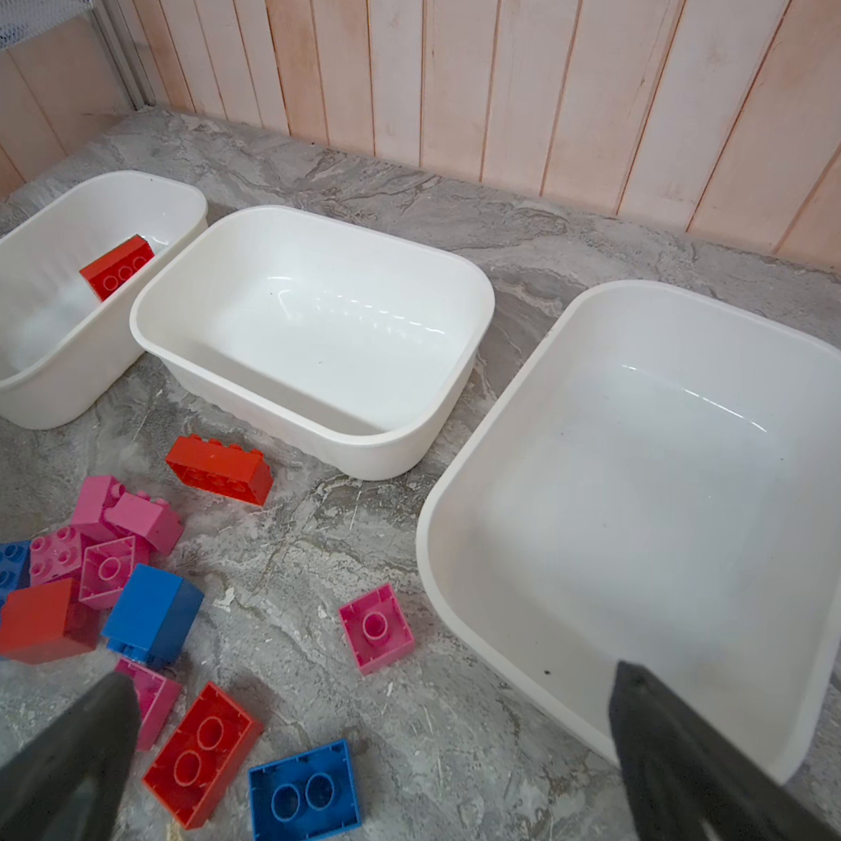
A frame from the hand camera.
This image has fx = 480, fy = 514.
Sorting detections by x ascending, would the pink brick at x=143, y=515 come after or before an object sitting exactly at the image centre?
before
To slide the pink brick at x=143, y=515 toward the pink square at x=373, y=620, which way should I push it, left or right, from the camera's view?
right
